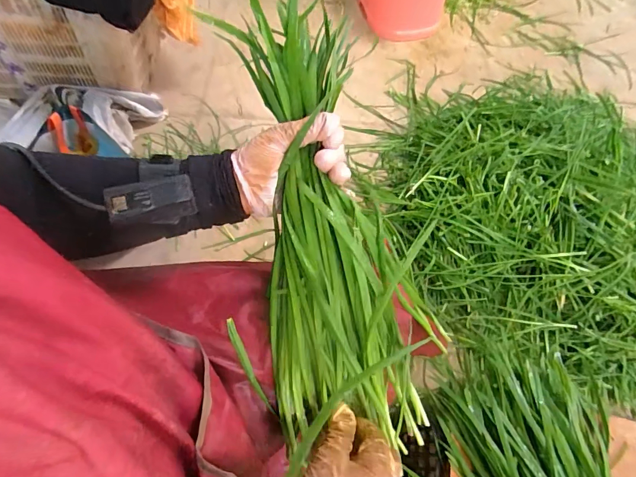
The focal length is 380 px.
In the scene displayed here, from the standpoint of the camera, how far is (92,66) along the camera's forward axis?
1001 mm

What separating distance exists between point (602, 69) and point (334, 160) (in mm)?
1622

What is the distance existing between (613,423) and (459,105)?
0.979m

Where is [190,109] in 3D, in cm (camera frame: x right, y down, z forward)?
(-39.3, -38.7, 115.3)

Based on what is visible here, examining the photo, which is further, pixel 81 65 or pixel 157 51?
pixel 157 51

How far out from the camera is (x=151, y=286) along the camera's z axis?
15.35 inches

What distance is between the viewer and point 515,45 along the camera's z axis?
4.907 ft

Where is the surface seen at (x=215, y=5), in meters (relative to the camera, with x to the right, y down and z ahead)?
(-0.397, -0.884, 1.472)

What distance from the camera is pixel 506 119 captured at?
3.600ft

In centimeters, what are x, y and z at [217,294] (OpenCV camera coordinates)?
(-10.8, 6.0, 39.0)

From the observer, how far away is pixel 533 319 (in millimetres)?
877

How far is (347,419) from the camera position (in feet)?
1.134

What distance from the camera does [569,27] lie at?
1579 millimetres

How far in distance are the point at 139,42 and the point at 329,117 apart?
38.05 inches

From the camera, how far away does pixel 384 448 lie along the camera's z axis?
31.8cm

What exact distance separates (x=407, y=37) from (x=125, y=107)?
1.027 metres

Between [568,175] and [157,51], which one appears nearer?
[568,175]

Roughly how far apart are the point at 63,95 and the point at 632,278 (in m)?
1.497

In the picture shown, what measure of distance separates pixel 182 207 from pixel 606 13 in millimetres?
2067

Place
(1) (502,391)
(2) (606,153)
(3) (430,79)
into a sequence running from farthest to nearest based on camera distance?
(3) (430,79) → (2) (606,153) → (1) (502,391)

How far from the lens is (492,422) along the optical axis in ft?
1.648

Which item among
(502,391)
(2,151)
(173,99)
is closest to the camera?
(2,151)

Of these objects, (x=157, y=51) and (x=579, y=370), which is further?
(x=157, y=51)
